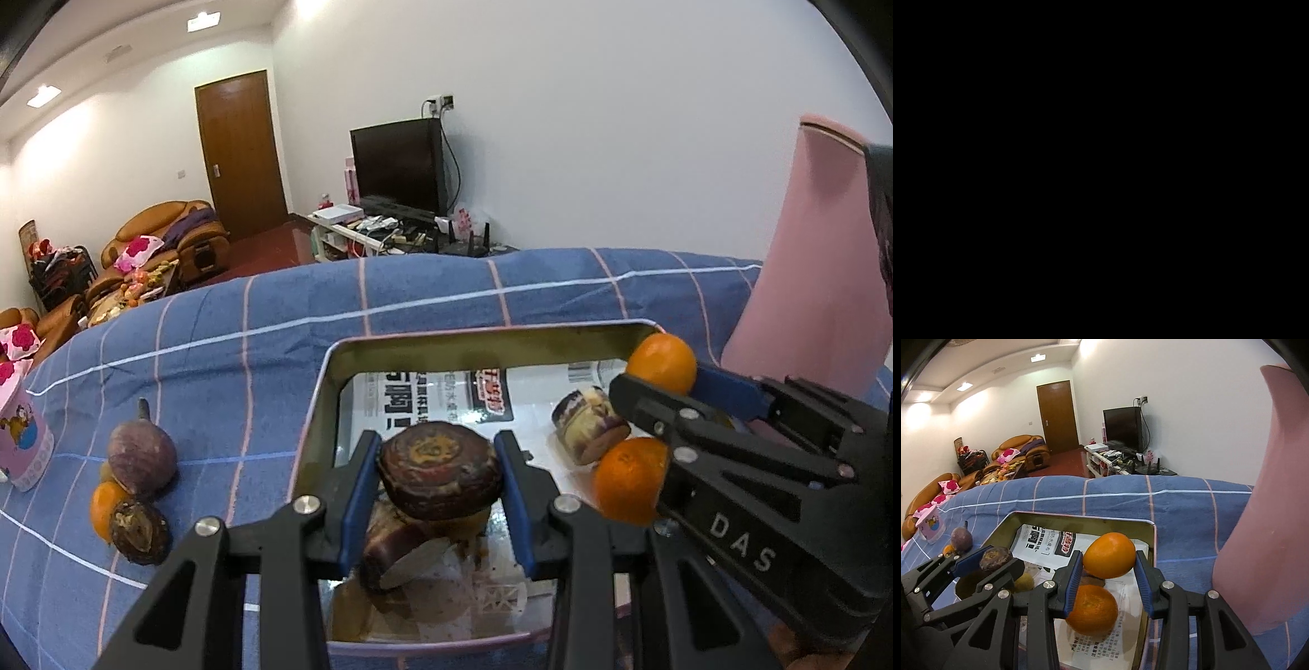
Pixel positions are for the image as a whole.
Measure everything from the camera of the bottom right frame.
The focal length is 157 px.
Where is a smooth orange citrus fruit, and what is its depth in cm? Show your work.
Location: (1109, 555)
Opposite edges: (1105, 534), (1113, 578)
Size in pixels = sqrt((1113 - 1105)^2 + (578 - 534)^2) = 45 px
True size: about 3.3 cm
Distance from the camera = focal length * true size / size in pixels = 157 * 3.3 / 45 = 11.5 cm
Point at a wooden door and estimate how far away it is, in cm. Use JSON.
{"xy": [1058, 416], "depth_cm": 345.6}
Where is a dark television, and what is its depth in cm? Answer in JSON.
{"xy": [1123, 426], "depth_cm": 144.3}
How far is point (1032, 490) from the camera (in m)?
0.243
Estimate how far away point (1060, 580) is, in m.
0.084
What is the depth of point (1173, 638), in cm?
4.1
